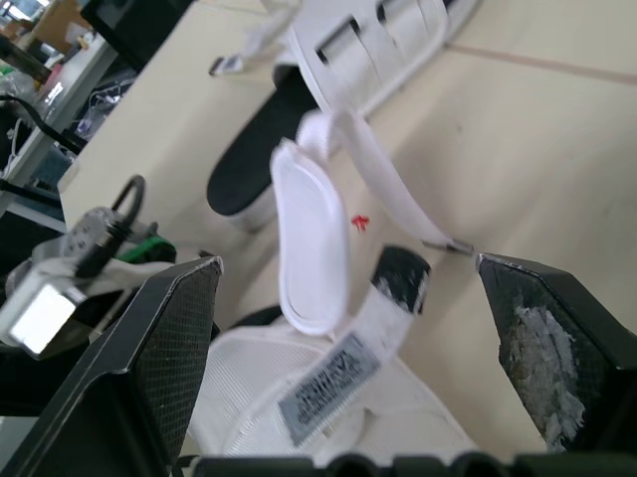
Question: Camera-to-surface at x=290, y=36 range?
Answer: 25.2 cm

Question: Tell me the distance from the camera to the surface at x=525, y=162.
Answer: 19.3 cm

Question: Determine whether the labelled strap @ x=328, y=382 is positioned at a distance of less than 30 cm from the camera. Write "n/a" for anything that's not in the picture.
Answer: Yes

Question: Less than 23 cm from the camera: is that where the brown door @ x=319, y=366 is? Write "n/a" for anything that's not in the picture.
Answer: n/a

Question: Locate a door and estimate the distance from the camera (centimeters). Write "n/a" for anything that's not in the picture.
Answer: n/a

